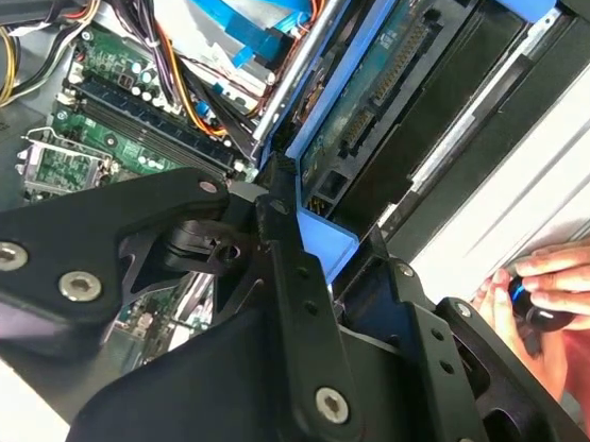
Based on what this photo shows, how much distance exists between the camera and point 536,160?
38.3 centimetres

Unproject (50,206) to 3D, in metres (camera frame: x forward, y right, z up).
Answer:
(0.080, -0.047, 0.003)

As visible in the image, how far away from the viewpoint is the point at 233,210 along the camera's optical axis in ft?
0.390

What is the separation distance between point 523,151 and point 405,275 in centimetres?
31.7

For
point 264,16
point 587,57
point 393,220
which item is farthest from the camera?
point 264,16

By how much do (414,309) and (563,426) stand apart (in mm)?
39

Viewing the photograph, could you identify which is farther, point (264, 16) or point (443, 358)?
point (264, 16)

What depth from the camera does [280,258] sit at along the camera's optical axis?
0.094 metres

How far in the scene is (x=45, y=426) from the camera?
63mm

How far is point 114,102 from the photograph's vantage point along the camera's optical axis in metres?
0.326

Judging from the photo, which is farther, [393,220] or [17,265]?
[393,220]

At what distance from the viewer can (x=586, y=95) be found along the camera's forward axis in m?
0.353

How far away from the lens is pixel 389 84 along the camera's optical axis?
11.5 cm

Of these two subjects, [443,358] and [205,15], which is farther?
[205,15]

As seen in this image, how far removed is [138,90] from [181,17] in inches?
2.64

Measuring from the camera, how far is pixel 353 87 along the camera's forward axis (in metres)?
0.130

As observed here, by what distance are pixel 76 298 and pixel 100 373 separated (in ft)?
0.044

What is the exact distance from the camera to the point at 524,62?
180 millimetres

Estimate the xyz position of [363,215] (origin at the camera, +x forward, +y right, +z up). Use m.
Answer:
(0.131, 0.021, 0.002)

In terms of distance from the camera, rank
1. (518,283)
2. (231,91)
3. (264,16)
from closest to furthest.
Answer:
(231,91) → (264,16) → (518,283)

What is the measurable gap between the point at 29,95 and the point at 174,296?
0.220 metres

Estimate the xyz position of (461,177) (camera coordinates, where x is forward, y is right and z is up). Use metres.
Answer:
(0.202, 0.080, 0.021)
